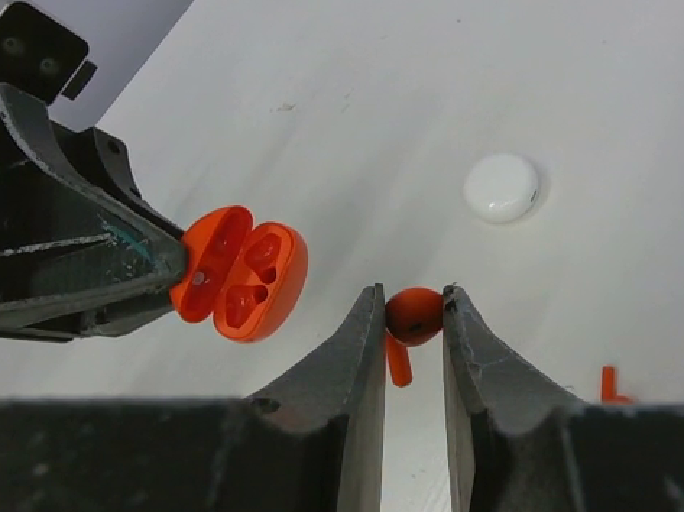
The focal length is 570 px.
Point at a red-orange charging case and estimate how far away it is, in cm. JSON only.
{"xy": [245, 275], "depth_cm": 21.7}
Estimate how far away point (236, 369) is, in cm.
39.6
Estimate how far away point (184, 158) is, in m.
0.54
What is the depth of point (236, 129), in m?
0.53
